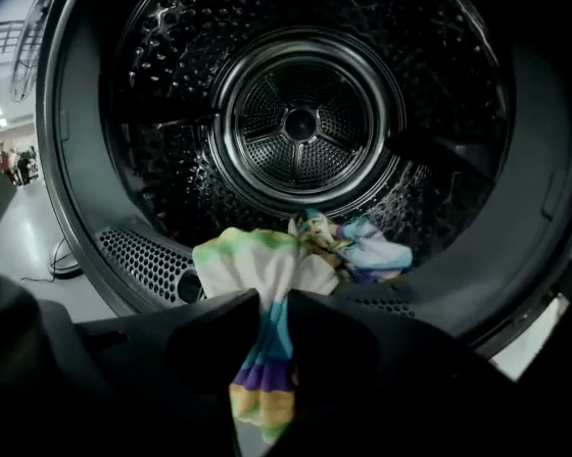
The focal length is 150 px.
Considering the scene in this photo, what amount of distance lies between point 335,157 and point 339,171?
0.045 meters

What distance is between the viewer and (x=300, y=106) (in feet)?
1.255

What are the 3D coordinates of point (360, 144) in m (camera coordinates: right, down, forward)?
(0.223, -0.244, 0.400)

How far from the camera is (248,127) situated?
0.407 meters

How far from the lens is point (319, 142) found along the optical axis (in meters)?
0.425

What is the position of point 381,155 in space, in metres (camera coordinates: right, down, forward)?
(0.276, -0.202, 0.380)

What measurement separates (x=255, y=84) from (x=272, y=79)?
1.99 inches

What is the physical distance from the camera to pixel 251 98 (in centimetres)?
36.3

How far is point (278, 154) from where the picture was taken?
449 millimetres

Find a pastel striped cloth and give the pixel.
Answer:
(251,265)

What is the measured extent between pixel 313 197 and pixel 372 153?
0.727 ft

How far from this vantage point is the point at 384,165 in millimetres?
386

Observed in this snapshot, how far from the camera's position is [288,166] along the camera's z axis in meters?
0.462

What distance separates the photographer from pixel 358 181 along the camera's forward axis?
1.415ft

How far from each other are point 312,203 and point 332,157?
0.510 feet

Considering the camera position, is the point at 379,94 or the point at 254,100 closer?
the point at 379,94
